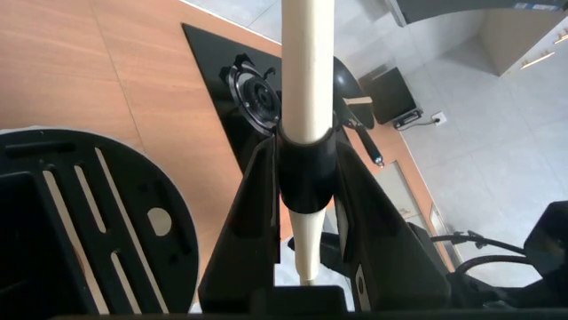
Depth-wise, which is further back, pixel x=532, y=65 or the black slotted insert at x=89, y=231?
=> pixel x=532, y=65
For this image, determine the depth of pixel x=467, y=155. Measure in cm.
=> 173.2
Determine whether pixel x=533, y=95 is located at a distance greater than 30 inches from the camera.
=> yes
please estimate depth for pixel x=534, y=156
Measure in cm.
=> 158.4
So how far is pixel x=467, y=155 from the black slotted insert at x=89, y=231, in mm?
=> 1997
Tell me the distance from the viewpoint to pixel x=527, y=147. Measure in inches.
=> 62.8
